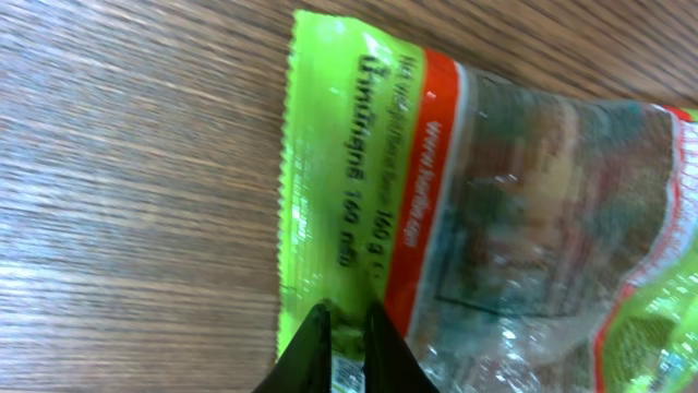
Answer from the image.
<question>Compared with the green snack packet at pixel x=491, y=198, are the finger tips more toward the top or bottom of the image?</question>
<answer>Bottom.</answer>
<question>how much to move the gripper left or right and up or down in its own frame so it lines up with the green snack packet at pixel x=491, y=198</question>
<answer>0.037m right, then 0.032m up.</answer>
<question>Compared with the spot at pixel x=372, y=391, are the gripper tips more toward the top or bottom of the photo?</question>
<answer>Top.</answer>
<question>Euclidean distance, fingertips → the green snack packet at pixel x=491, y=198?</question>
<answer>0.050m.</answer>
